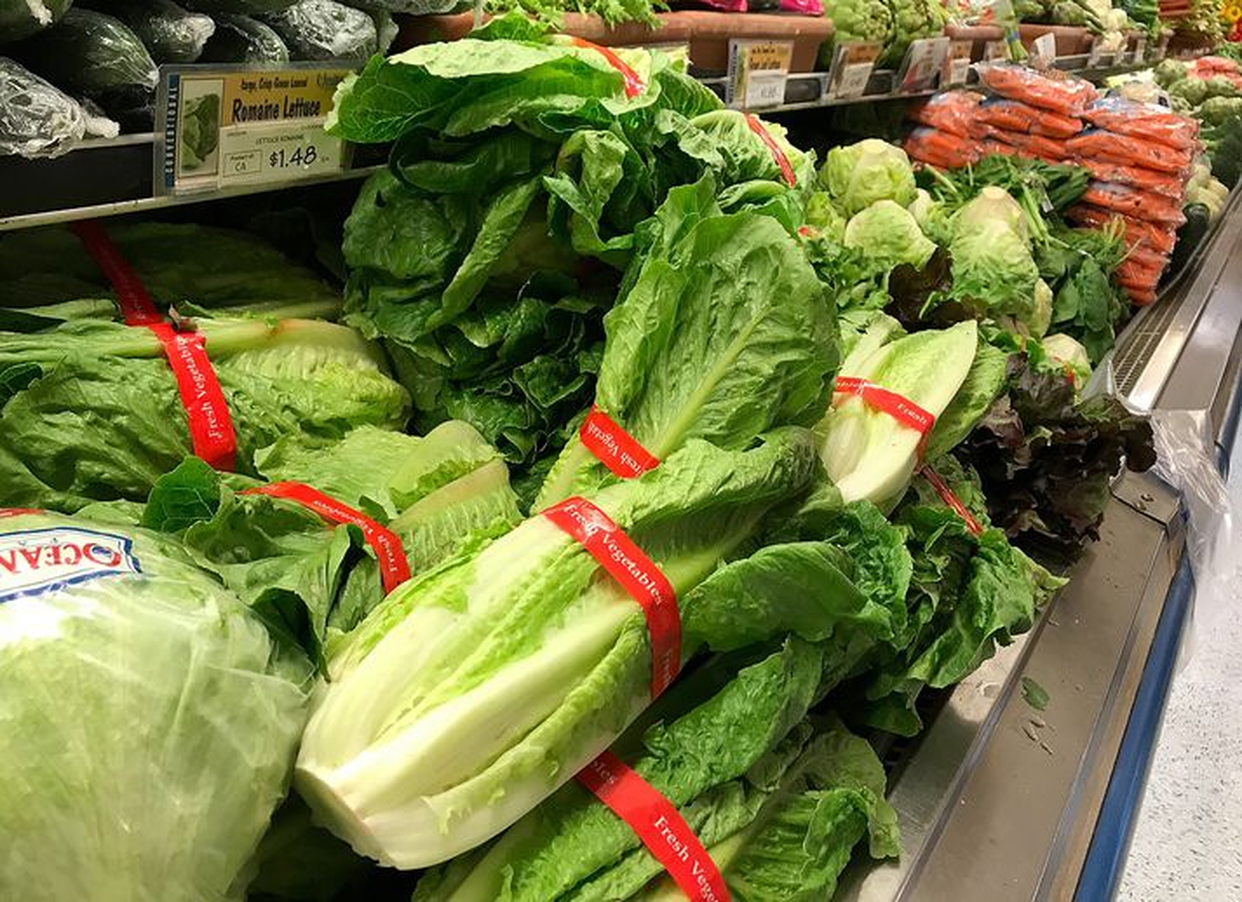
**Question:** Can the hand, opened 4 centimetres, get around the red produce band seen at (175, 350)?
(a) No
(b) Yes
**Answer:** b

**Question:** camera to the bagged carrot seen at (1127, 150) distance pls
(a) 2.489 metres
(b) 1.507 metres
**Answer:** a

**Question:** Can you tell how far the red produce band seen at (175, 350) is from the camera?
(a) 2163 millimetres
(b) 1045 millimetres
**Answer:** b

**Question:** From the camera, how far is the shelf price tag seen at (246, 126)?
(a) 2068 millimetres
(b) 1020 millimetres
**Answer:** b

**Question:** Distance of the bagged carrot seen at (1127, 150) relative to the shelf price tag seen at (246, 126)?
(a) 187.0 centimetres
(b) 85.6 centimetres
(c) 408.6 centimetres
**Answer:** a

